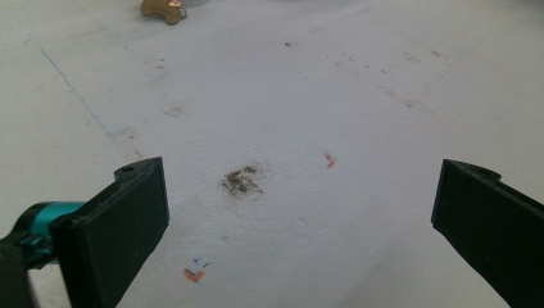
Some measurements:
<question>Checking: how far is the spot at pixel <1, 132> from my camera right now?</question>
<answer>Approx. 6.6 inches.</answer>
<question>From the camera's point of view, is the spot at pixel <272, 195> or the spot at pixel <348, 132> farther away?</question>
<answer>The spot at pixel <348, 132>.</answer>
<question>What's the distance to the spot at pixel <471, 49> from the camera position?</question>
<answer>Approx. 11.4 inches.</answer>
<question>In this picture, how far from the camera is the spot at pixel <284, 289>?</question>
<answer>Approx. 4.9 inches.</answer>
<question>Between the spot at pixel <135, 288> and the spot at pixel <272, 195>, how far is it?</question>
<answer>Approx. 3.1 inches.</answer>
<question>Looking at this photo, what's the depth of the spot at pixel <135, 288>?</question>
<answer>Approx. 4.7 inches.</answer>
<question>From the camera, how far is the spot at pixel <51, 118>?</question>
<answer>Approx. 7.0 inches.</answer>
